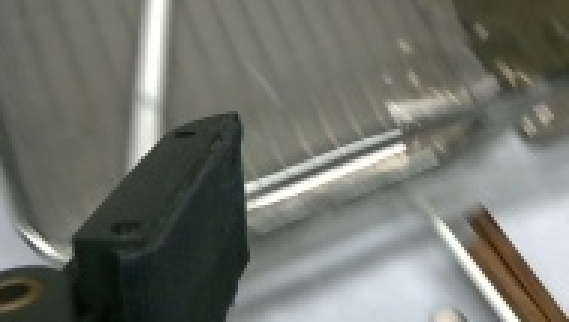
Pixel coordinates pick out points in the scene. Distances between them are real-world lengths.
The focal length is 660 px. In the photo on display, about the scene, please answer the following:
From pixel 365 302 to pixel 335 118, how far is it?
0.066 meters

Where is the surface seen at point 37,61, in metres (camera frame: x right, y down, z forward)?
(-0.080, -0.033, 0.229)

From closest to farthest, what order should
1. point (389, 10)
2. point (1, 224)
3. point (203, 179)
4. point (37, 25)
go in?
point (203, 179) → point (1, 224) → point (37, 25) → point (389, 10)

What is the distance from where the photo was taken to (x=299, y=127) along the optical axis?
235 mm

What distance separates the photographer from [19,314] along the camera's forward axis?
6.8 centimetres

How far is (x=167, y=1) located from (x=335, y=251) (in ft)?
0.355

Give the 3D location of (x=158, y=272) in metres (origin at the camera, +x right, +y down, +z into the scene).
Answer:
(-0.012, 0.011, 0.071)

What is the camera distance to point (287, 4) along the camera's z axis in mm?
251

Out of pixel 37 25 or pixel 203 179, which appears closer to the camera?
pixel 203 179

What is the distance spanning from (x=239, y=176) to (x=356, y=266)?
133mm

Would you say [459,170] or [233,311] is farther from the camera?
[459,170]

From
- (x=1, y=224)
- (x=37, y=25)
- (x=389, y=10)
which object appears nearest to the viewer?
(x=1, y=224)

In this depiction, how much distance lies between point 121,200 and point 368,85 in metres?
0.177

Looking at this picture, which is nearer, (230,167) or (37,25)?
(230,167)

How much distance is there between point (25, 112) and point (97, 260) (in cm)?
16.7

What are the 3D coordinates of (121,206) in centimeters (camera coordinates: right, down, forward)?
(-1.8, 0.5, 7.7)

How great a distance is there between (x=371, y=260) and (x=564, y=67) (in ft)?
0.302

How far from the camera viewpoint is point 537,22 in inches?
7.78

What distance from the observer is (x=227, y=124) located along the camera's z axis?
0.315 feet

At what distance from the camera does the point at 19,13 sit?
23.4 centimetres

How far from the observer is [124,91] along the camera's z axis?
23.0cm

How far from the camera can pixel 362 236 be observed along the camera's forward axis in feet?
0.742

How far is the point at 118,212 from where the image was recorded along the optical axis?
7.6 cm
